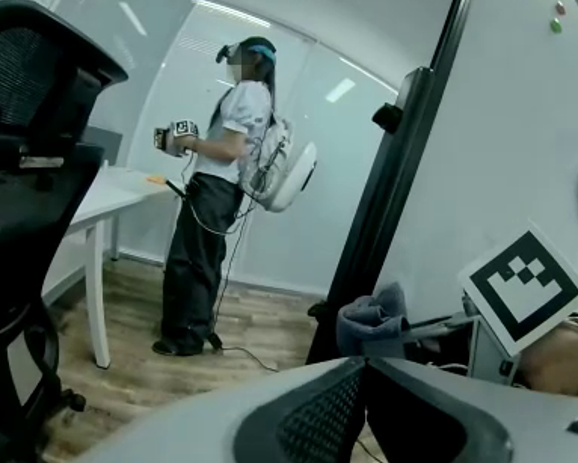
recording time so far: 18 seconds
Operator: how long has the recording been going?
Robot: 18 seconds
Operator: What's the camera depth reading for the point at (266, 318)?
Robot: It's roughly 1706 mm from the lens.
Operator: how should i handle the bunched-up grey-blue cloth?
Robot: pinch a fold of it and lift slowly so it doesn't drag anything nearby along with it.
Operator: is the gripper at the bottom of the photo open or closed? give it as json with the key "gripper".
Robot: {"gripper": "closed"}
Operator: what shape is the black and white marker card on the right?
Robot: it's a square, tilted so it looks like a diamond.
